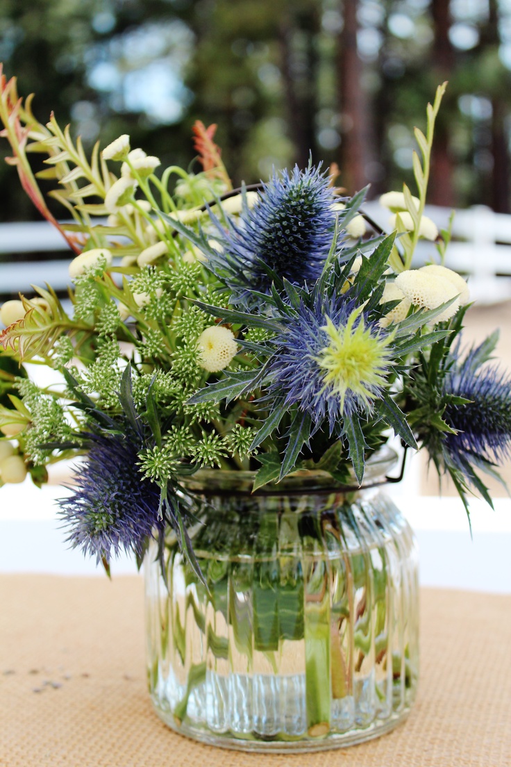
the sea holly bloom located at (276,235) width (real): 4 centimeters
breadth of the clear glass jar located at (285,614): 11 centimeters
the blue thistle flower located at (330,361) span across: 4 centimeters
the serrated green leaf located at (239,317) range from camera: 38 centimeters
the blue thistle flower located at (330,361) camera depth: 36 centimeters
